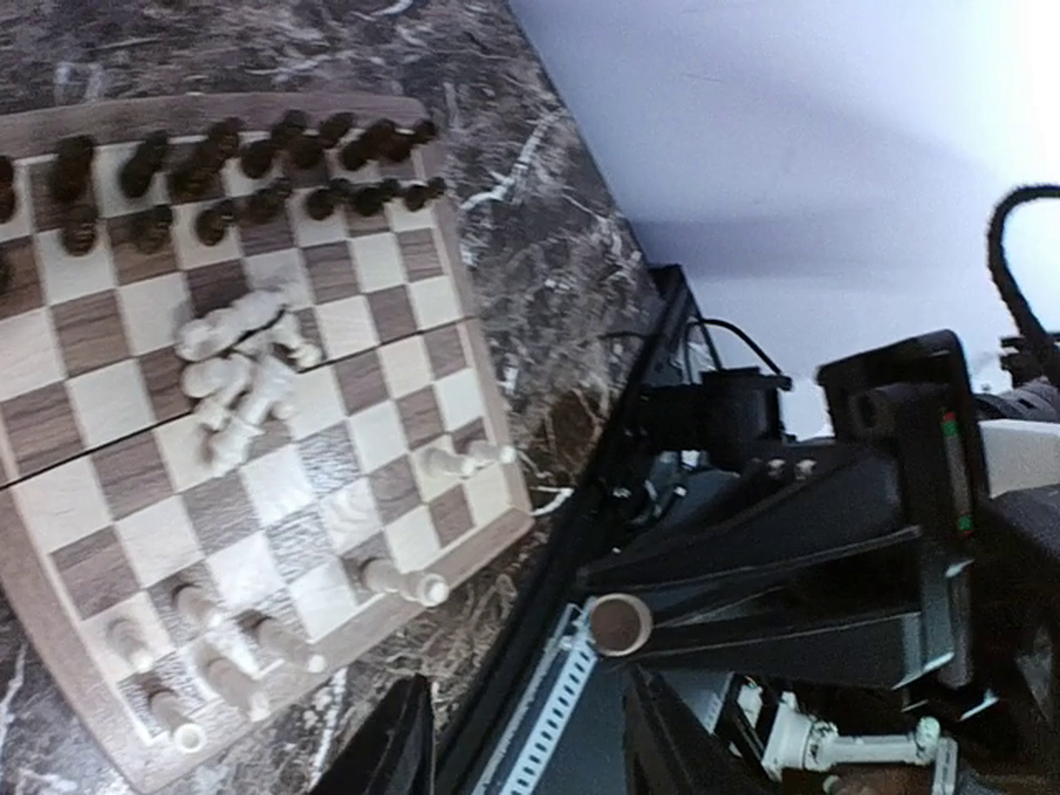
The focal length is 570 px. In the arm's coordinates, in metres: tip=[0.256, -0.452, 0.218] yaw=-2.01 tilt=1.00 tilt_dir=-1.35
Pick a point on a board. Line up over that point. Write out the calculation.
Board: at (116, 509)
Going straight down, the gripper lands at: (198, 568)
Offset right in the image ≈ -0.036 m
Offset up in the image ≈ 0.025 m
Image right, in the arm's axes = (cos(yaw), sin(yaw)) = (cos(-2.01), sin(-2.01)) = (-0.425, -0.905)
Image up, in the arm's axes = (-sin(yaw), cos(yaw)) = (0.905, -0.425)
Move = offset right × image right + offset up × image up = -0.036 × (-0.425, -0.905) + 0.025 × (0.905, -0.425) = (0.038, 0.022) m
New position = tip + move = (0.256, -0.452) + (0.038, 0.022) = (0.294, -0.430) m
Distance to move = √(0.038² + 0.022²) = 0.044 m
Lined up to begin with (within 0.02 m)? 0.044 ≥ 0.02, so no
